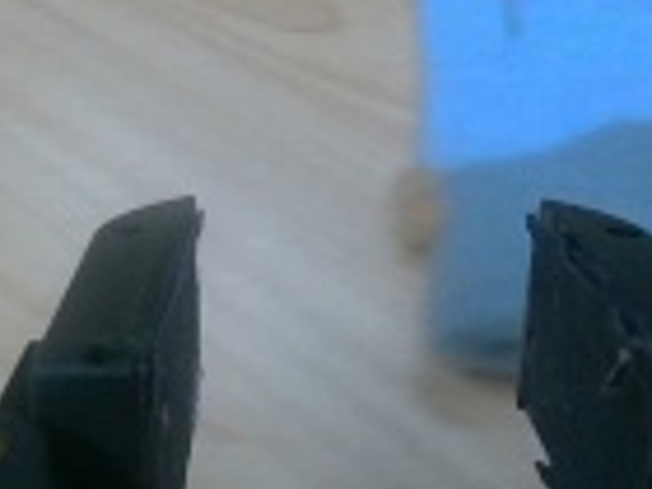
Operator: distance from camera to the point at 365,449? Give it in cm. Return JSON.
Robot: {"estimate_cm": 19}
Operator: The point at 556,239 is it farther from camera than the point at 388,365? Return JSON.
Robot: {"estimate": false}
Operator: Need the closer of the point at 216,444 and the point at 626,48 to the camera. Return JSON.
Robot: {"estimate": "point at 216,444"}
